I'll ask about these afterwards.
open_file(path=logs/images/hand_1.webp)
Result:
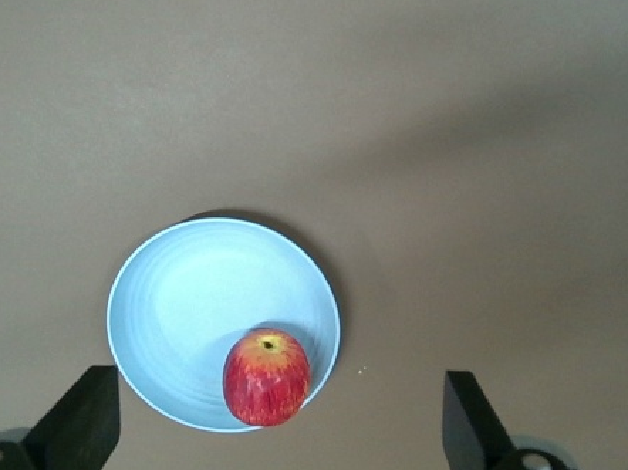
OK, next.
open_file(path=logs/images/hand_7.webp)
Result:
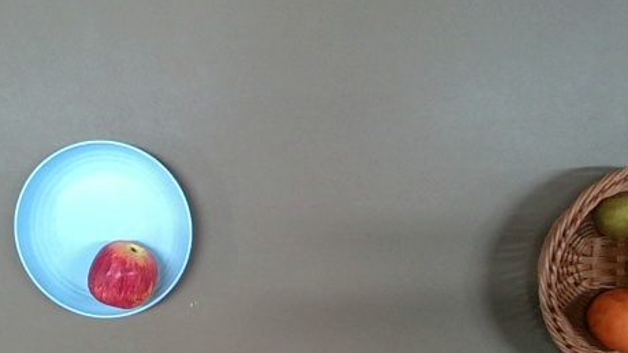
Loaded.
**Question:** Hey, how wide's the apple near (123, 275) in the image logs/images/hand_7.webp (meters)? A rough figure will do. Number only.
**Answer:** 0.07

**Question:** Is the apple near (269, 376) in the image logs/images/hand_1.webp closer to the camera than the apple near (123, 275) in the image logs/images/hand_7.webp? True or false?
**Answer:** true

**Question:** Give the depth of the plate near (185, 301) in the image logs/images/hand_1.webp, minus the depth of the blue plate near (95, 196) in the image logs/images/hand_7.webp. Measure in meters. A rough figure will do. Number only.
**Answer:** -0.12

